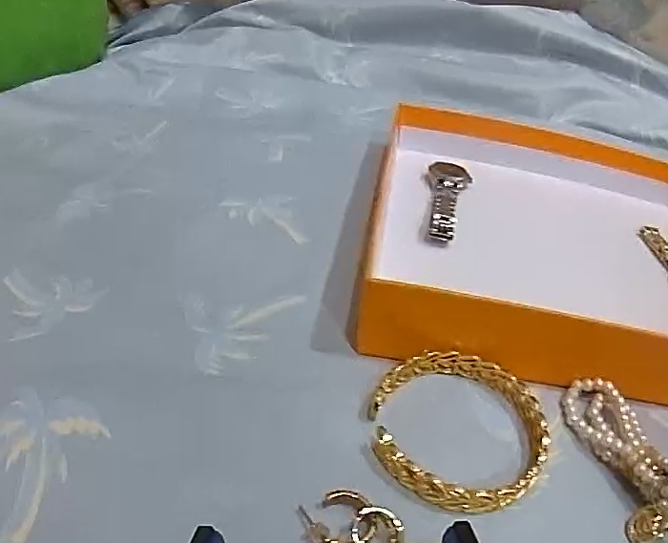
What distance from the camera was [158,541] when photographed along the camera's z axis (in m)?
0.14

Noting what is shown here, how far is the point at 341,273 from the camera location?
248mm

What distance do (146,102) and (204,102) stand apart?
0.04 m

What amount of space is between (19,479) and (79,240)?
5.38 inches

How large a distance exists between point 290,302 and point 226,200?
0.300ft

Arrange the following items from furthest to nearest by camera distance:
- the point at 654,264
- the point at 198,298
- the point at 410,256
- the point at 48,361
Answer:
1. the point at 654,264
2. the point at 410,256
3. the point at 198,298
4. the point at 48,361

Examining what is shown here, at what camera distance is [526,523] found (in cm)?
14.9

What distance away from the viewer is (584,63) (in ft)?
1.57

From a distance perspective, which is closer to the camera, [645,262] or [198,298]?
[198,298]

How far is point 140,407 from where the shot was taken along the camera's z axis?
6.88 inches

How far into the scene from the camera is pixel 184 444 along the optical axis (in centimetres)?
16.4

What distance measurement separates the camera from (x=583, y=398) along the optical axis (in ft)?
0.63

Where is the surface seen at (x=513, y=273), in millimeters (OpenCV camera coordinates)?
(82, -1, 259)

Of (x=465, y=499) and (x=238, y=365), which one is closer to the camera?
(x=465, y=499)

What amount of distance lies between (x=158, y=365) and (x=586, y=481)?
0.15m

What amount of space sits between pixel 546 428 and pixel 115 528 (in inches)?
5.16

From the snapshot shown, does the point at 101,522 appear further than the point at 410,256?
No

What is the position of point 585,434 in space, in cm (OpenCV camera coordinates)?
(8.3, 5.1, 17.5)

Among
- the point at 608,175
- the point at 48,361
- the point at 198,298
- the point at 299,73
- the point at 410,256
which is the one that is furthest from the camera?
the point at 299,73

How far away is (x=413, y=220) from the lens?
0.948 feet

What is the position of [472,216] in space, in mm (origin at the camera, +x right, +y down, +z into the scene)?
(72, -30, 301)

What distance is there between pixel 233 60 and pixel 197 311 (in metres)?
0.33

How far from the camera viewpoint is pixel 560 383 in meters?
0.20
